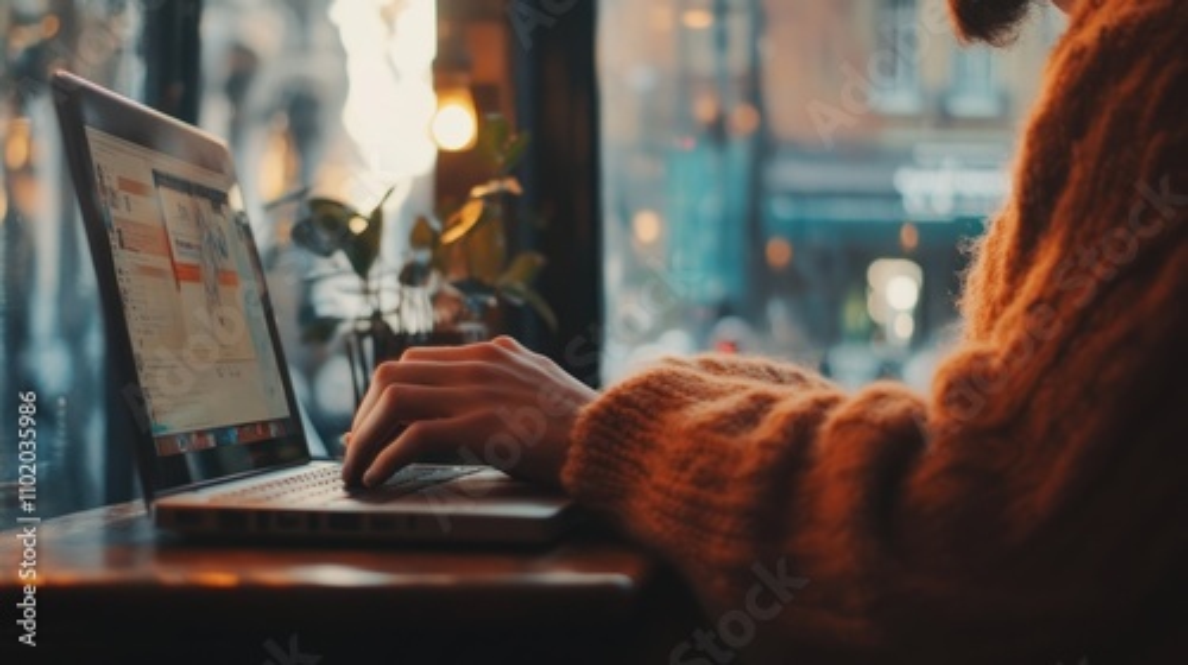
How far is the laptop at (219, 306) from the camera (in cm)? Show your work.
Endpoints: (52, 74), (506, 544)
Physical span ≈ 33.2 cm
Span in the image = √((506 − 52)² + (544 − 74)²) = 653 px
Focal length ≈ 2780 px
Distance from the camera = focal length × physical span / span in the image = 2780 × 33.2 / 653 = 141.3 cm
